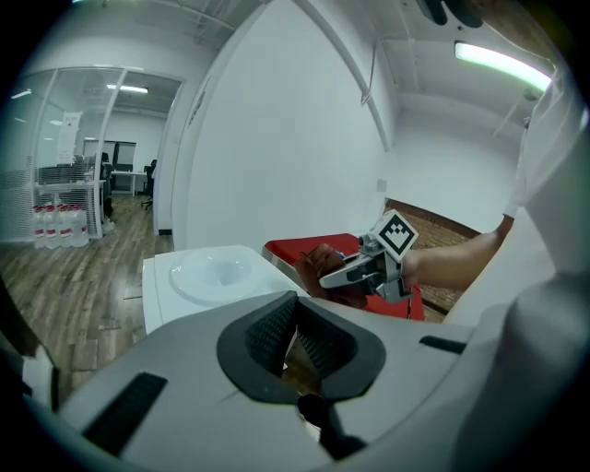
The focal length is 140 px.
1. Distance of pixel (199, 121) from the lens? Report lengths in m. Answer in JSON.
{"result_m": 0.356}
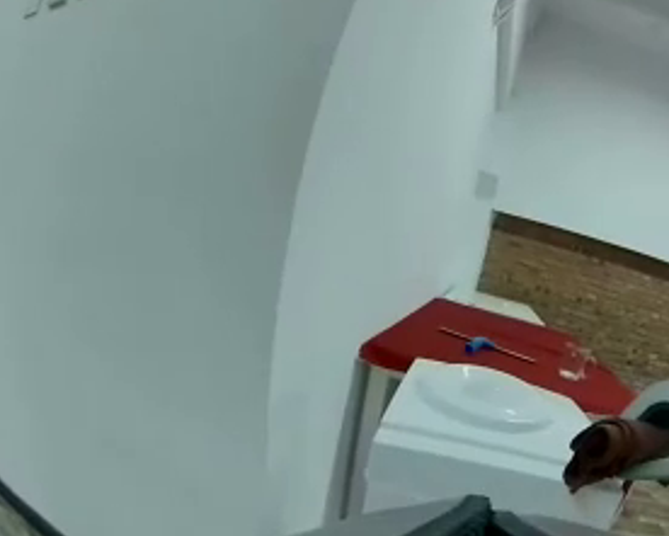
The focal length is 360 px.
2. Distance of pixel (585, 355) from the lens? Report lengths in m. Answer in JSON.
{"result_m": 0.861}
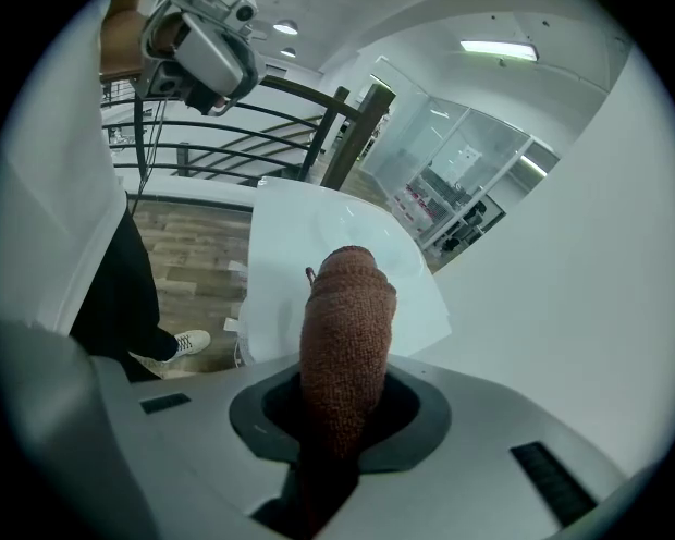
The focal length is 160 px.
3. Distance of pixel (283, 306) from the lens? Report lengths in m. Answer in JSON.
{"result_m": 0.135}
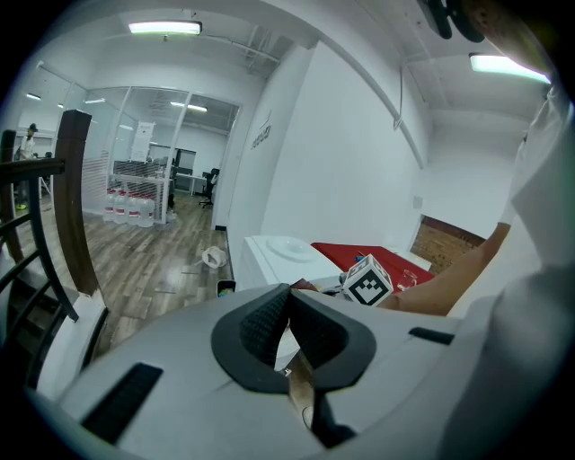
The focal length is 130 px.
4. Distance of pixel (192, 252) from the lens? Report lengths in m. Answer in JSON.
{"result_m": 1.548}
